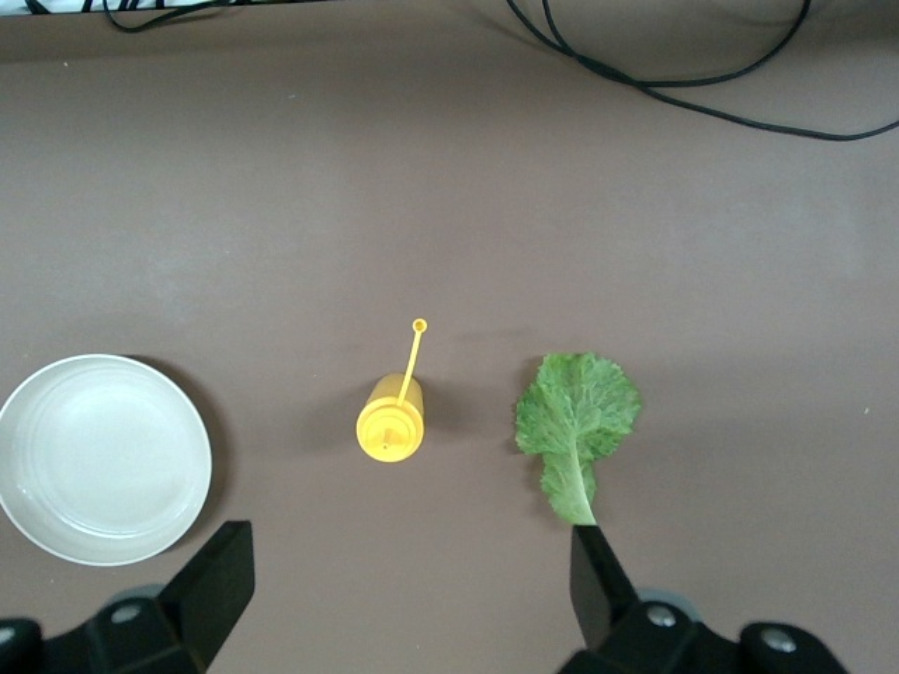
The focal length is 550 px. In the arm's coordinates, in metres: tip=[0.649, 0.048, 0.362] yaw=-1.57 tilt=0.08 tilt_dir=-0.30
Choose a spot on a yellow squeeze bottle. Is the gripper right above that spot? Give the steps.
Yellow squeeze bottle: pixel (391, 426)
Going straight down, the gripper lands at: (429, 387)
Gap right in the image ≈ -0.025 m
Gap up in the image ≈ -0.007 m
Image right, in the arm's axes = (cos(yaw), sin(yaw)) = (cos(-1.57), sin(-1.57)) = (0.001, -1.000)
Image up, in the arm's axes = (-sin(yaw), cos(yaw)) = (1.000, 0.001)
Move = gap right × image right + gap up × image up = -0.025 × (0.001, -1.000) + (-0.007) × (1.000, 0.001) = (-0.007, 0.025) m
New position = tip + move = (0.649, 0.048) + (-0.007, 0.025) = (0.642, 0.073) m
Distance to move = √((-0.007)² + 0.025²) = 0.026 m
Lined up (within 0.02 m)? 0.026 ≥ 0.02, so no
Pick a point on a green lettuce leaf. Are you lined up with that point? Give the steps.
Green lettuce leaf: pixel (576, 414)
Going straight down, the gripper lands at: (429, 387)
Gap right in the image ≈ 0.138 m
Gap up in the image ≈ -0.026 m
Image right, in the arm's axes = (cos(yaw), sin(yaw)) = (cos(-1.57), sin(-1.57)) = (0.001, -1.000)
Image up, in the arm's axes = (-sin(yaw), cos(yaw)) = (1.000, 0.001)
Move = gap right × image right + gap up × image up = 0.138 × (0.001, -1.000) + (-0.026) × (1.000, 0.001) = (-0.026, -0.138) m
New position = tip + move = (0.649, 0.048) + (-0.026, -0.138) = (0.623, -0.090) m
Distance to move = √((-0.026)² + (-0.138)²) = 0.140 m
Lined up (within 0.02 m)? 0.140 ≥ 0.02, so no
